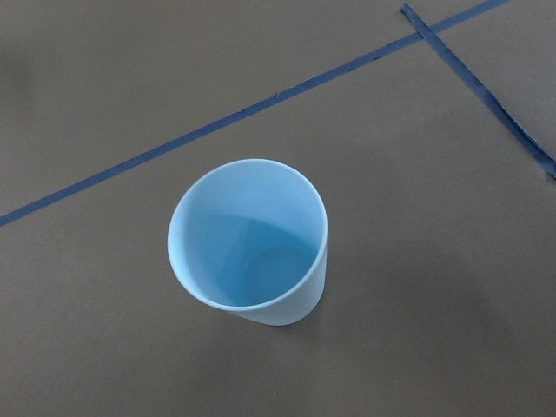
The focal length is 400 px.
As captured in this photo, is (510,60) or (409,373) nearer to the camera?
(409,373)

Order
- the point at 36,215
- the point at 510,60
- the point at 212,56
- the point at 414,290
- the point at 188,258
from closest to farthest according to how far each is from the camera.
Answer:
1. the point at 188,258
2. the point at 414,290
3. the point at 510,60
4. the point at 36,215
5. the point at 212,56

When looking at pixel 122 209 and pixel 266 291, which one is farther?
pixel 122 209

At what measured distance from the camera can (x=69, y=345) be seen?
0.890 ft

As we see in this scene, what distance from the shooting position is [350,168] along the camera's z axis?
288mm

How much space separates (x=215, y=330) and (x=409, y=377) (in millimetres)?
118

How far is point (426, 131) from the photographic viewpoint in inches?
11.37

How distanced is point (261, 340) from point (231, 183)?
0.10 meters

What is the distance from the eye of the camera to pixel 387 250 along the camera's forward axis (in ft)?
0.84

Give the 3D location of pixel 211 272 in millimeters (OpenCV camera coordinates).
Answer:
(-37, 34, 224)

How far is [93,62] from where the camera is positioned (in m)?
0.41

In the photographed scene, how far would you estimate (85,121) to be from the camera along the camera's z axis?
0.37 meters

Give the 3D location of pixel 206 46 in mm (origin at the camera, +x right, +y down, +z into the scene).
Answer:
(-68, -155, 380)

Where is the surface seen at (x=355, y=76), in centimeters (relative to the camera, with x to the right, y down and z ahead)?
(6.2, -10.9, 32.6)

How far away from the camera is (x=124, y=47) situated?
0.41 m

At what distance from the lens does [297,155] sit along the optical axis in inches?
11.90

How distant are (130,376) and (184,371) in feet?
0.12

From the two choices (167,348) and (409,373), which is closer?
(409,373)

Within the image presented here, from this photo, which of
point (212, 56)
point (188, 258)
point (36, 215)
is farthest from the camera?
point (212, 56)

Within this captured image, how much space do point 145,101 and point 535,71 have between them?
315mm

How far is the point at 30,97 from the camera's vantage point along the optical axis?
1.310ft

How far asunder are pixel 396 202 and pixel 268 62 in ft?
0.57

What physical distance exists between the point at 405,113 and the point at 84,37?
34.4 cm
